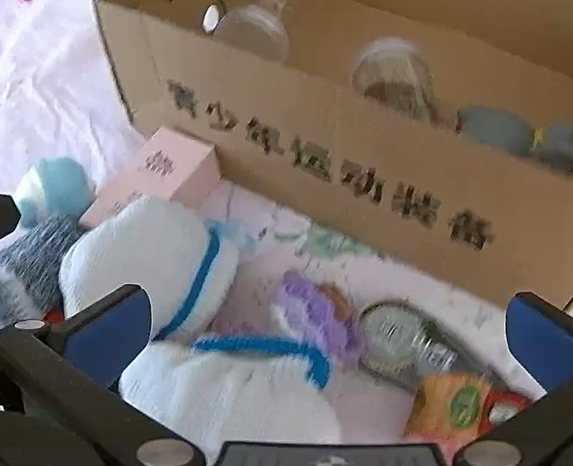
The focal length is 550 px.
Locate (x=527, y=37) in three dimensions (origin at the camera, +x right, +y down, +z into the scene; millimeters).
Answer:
(178, -143, 365)

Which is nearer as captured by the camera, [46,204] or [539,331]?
[539,331]

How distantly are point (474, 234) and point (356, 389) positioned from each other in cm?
9.1

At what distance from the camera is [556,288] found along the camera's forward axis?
0.234 meters

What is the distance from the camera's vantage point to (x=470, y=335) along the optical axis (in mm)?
265

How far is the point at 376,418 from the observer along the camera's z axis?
247 mm

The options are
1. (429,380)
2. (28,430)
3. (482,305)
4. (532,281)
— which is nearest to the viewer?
(28,430)

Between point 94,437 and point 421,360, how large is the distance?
209 millimetres

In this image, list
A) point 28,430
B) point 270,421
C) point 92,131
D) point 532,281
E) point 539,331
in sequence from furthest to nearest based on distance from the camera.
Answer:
point 92,131 → point 532,281 → point 270,421 → point 539,331 → point 28,430

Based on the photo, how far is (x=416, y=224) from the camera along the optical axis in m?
0.257

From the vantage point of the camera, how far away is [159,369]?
198mm

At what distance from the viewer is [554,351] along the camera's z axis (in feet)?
0.338

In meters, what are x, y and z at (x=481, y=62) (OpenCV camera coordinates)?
(0.144, -0.125, 0.378)

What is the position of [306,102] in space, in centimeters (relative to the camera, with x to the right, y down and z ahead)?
(0.8, -5.7, 23.5)

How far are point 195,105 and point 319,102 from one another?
8.9cm

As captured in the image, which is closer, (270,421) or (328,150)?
(270,421)

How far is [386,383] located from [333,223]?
9.1cm

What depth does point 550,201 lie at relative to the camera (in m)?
0.197

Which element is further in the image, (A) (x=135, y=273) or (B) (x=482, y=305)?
(B) (x=482, y=305)

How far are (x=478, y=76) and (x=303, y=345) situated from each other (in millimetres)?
250

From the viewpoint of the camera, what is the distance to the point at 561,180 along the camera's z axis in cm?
18.6

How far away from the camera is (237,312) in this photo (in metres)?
0.280

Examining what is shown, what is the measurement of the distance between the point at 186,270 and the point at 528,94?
0.877 ft
